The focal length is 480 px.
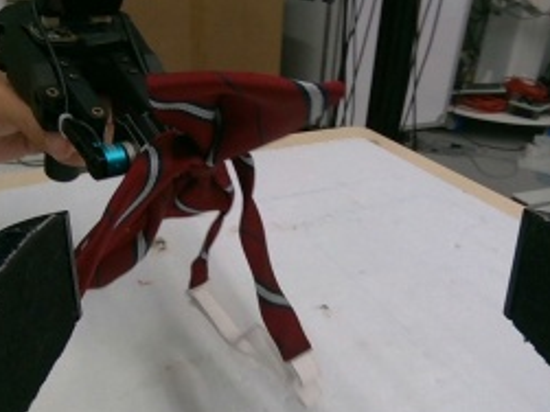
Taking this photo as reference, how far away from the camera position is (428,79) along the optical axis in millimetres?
2387

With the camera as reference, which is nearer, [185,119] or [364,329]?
[185,119]

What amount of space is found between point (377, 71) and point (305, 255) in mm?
1168

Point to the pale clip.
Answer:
(301,367)

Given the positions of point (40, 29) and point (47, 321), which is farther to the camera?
point (40, 29)

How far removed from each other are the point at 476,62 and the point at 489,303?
2.966 meters

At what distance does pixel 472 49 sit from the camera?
9.549 feet

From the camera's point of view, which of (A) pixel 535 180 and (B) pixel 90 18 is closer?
(B) pixel 90 18

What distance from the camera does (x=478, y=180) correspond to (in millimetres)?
2197

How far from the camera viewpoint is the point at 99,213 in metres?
0.453

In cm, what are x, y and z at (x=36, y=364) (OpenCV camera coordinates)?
(-3.7, 2.5, 7.1)

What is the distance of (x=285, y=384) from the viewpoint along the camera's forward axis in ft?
0.917

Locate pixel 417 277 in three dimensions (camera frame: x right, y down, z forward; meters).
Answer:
(0.112, 0.057, 0.386)

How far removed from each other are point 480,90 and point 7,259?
307.3cm

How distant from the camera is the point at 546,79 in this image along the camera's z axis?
2987mm

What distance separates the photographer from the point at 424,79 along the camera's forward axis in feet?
7.787

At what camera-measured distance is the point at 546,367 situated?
0.305 m

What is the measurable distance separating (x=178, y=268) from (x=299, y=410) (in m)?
0.160
